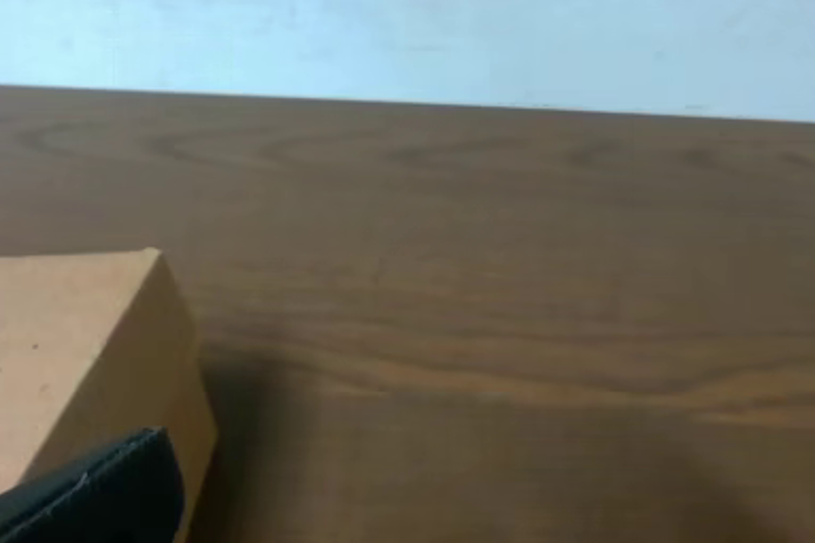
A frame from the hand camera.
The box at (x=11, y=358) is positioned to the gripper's left.
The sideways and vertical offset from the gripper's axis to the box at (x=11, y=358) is 14 cm to the left and 4 cm down.
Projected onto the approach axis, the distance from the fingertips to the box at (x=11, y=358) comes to 9 cm.
